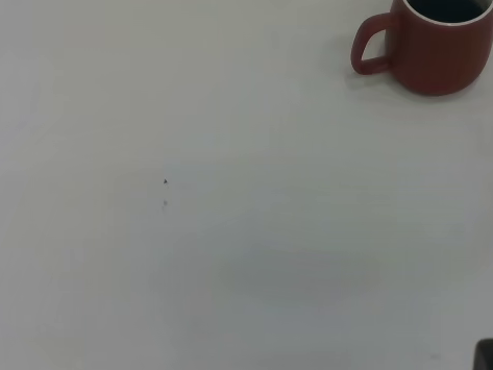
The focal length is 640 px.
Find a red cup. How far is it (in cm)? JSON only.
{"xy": [436, 58], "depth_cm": 53.7}
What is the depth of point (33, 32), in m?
0.635
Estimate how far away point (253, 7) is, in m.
0.646
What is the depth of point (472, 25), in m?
0.509
